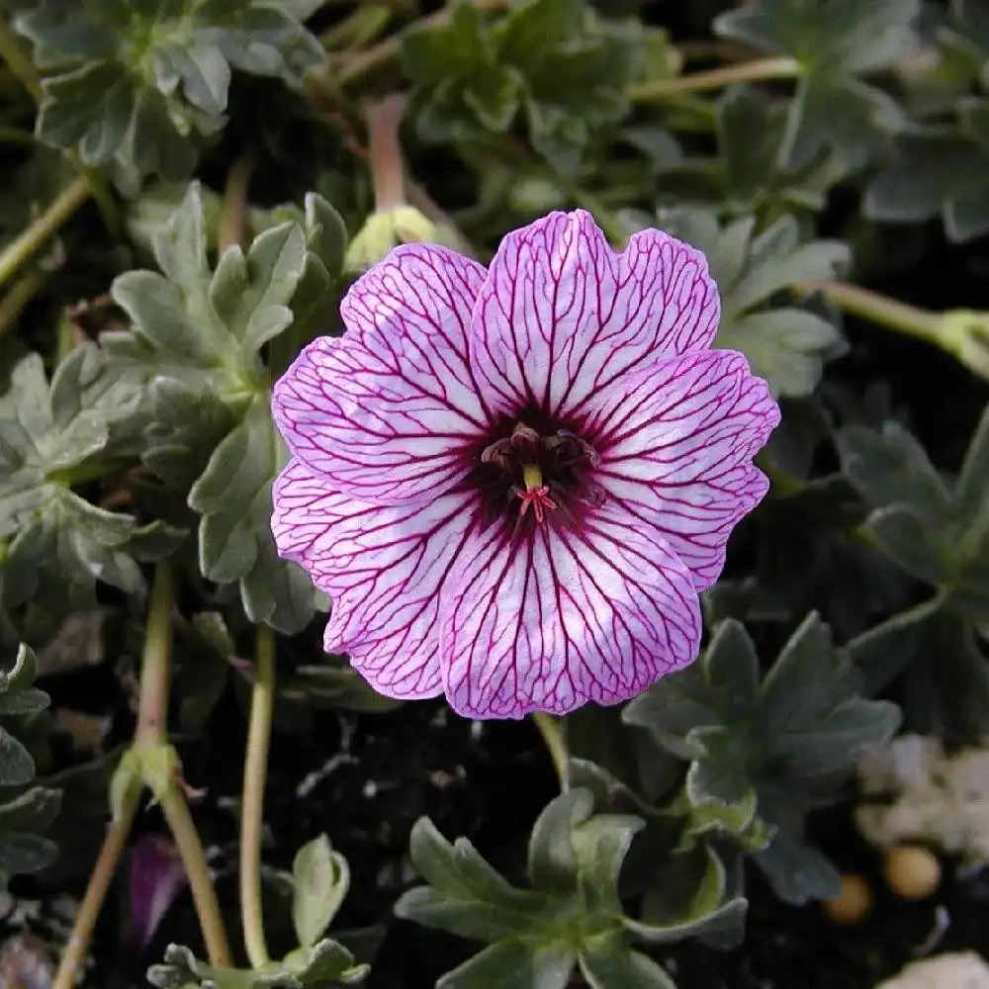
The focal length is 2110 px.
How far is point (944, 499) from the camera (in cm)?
14.2
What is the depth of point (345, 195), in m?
0.149
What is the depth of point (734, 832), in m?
0.129
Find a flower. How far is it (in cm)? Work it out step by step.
Pixel: (521, 468)
Edges: (371, 681), (679, 242)
Size in the image = sqrt((679 - 371)^2 + (681 - 242)^2) = 536 px
Actual size ≈ 2.9 cm
Depth = focal length * actual size / size in the image = 2110 * 2.9 / 536 = 11.4 cm
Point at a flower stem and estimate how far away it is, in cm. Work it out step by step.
Pixel: (255, 797)
Edges: (252, 966), (264, 625)
Size in the image = sqrt((264 - 252)^2 + (966 - 625)^2) = 341 px
Actual size ≈ 2.1 cm
Depth = focal length * actual size / size in the image = 2110 * 2.1 / 341 = 13.0 cm
